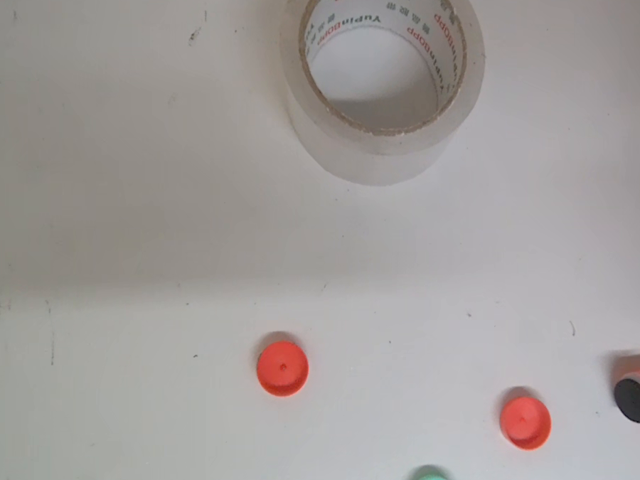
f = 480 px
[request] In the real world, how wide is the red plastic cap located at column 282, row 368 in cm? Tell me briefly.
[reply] I'd put it at 2.6 centimetres.
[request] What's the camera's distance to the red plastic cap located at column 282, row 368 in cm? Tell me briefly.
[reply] Approximately 24.8 centimetres.
